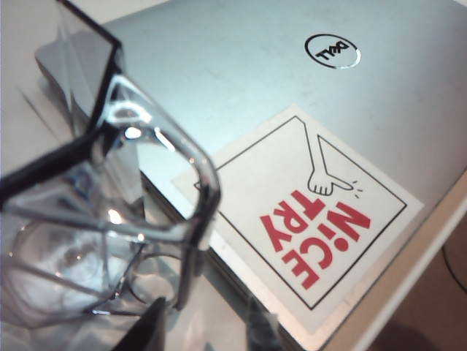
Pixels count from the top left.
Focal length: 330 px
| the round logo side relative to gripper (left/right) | right |
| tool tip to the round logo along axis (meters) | 0.186 |
